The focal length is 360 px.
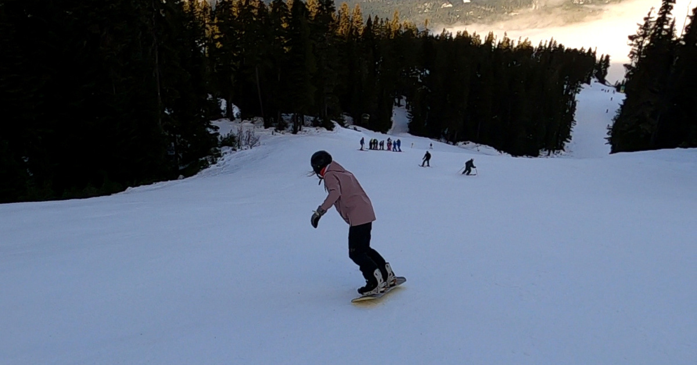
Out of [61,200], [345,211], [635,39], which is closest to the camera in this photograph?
[345,211]

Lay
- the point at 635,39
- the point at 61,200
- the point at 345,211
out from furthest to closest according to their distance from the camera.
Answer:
the point at 635,39 > the point at 61,200 > the point at 345,211

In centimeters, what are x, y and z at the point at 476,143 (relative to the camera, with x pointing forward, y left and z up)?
(5294, -1859, 561)

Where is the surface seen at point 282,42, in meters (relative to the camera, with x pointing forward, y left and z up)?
(37.34, 6.75, 14.36)

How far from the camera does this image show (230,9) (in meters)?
42.4

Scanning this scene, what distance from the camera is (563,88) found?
237ft

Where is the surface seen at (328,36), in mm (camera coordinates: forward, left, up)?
(42969, 2360, 17206)

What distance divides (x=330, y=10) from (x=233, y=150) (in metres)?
29.3

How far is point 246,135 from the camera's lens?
32.7m

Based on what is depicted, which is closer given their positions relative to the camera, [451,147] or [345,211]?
[345,211]

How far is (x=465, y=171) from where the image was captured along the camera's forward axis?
19109 millimetres

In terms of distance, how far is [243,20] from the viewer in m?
39.6

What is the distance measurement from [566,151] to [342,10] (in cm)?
4907

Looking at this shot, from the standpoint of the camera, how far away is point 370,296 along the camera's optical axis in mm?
4562

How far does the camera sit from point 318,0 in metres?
47.6

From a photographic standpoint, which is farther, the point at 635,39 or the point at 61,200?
the point at 635,39

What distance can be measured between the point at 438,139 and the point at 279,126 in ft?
93.9

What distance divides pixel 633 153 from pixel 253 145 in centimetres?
2731

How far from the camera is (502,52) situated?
61.2m

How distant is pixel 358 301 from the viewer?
4.62 metres

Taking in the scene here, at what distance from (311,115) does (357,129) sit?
304 inches

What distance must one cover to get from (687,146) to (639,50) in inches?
494
